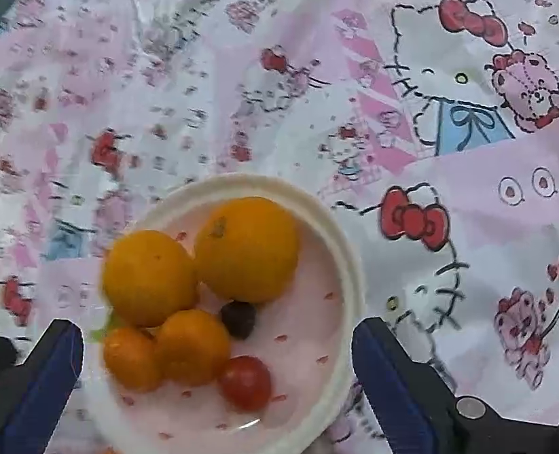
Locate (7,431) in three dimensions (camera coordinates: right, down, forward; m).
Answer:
(-0.050, 0.040, 0.061)

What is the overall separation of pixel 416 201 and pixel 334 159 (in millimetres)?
63

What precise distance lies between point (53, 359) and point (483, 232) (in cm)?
20.2

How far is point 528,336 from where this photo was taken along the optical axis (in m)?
0.19

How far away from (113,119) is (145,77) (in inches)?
2.22

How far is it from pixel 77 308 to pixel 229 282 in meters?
0.14

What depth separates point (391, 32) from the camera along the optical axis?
28.4 cm

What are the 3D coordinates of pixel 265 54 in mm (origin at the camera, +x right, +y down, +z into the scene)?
(-8, -135, 309)

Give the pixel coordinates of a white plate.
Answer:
(343, 252)

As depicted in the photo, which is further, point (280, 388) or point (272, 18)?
point (272, 18)

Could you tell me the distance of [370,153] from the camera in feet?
0.83

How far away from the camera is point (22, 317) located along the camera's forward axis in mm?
304

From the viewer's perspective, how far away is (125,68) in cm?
40.4

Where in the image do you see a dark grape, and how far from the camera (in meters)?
(238, 320), 0.242 meters

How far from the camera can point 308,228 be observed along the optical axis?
0.24m

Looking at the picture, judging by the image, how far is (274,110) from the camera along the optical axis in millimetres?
299

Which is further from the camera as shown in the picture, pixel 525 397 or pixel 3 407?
pixel 525 397

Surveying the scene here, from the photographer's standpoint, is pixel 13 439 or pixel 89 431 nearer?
pixel 13 439

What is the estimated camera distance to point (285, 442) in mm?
194

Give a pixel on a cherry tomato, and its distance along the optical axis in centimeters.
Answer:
(246, 382), 21.6 centimeters
